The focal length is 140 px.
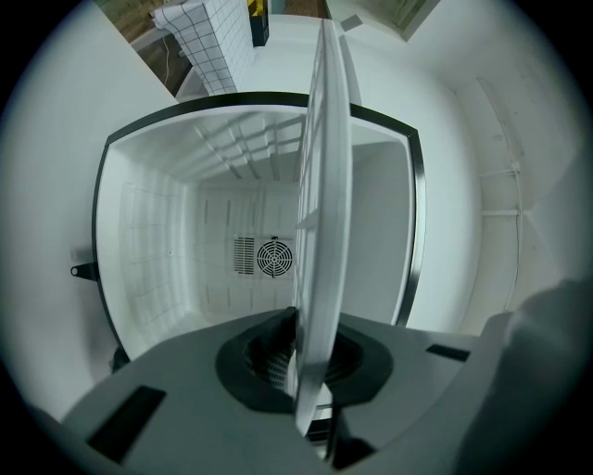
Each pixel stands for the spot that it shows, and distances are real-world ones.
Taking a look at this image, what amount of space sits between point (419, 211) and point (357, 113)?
0.127 meters

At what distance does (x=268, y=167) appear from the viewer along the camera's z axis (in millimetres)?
239

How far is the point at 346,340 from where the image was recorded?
61mm

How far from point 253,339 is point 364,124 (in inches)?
8.16

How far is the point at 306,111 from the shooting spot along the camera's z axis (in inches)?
4.34

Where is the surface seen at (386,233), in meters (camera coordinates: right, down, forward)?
(0.112, -0.007, 0.159)

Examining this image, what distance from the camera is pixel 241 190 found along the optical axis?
312 millimetres

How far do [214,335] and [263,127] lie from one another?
193 millimetres

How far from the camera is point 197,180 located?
0.923ft

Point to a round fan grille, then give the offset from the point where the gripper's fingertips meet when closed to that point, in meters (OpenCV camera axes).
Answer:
(273,258), offset (-0.062, -0.007, 0.213)

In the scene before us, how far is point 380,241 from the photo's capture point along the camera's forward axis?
16.9 centimetres

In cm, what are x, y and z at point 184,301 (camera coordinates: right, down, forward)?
(-31.7, 17.6, 31.5)

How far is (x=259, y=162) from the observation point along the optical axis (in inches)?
8.63

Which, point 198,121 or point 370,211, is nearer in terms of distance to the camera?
point 198,121

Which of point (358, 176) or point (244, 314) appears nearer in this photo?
point (358, 176)

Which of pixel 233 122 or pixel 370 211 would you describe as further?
pixel 370 211

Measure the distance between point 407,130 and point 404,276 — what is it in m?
0.178

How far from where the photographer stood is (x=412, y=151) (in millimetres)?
124
